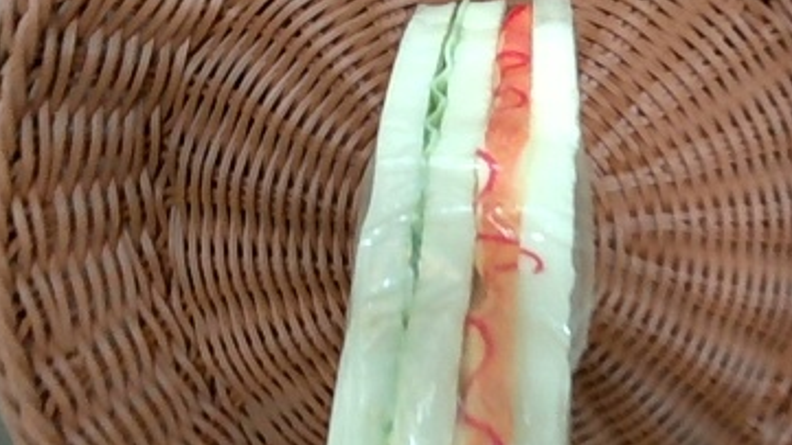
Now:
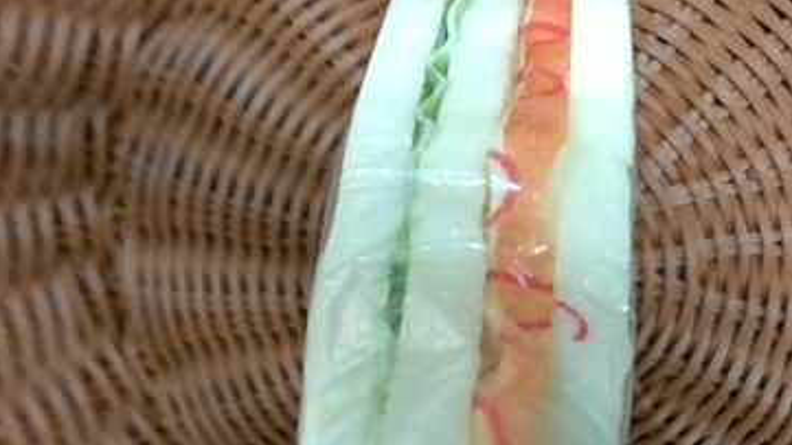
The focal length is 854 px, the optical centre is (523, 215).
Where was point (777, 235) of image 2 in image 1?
[685, 215]
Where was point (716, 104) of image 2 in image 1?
[639, 114]
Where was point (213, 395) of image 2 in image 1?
[242, 338]
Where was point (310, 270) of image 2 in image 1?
[322, 239]
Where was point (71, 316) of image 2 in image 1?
[130, 274]
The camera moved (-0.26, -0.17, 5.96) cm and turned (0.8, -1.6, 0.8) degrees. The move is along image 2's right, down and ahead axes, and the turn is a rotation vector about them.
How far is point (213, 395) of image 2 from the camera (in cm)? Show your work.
Match in image 1: (242, 338)
Lens distortion: small
With the camera's turn undone = (242, 338) rotated by (-0.8, 1.6, -0.8) degrees = (269, 353)
Shift in x = 269 − 213 = 56 px
Pixels from centre = 269 − 523 = -254 px
Depth = (focal length × move right − pixels from centre × move ahead) ÷ shift = (854 × (-0.26) − (-254) × 5.96) ÷ 56 = (-222.04 − (-1513.84)) ÷ 56 = 1291.8 ÷ 56 = 23.1 cm
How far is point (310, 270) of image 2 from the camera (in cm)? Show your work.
Match in image 1: (322, 239)
Lens distortion: small
With the camera's turn undone = (322, 239) rotated by (-0.8, 1.6, -0.8) degrees = (347, 253)
Shift in x = 347 − 310 = 37 px
Pixels from centre = 347 − 523 = -176 px
Depth = (focal length × move right − pixels from centre × move ahead) ÷ shift = (854 × (-0.26) − (-176) × 5.96) ÷ 37 = (-222.04 − (-1048.96)) ÷ 37 = 826.92 ÷ 37 = 22.3 cm
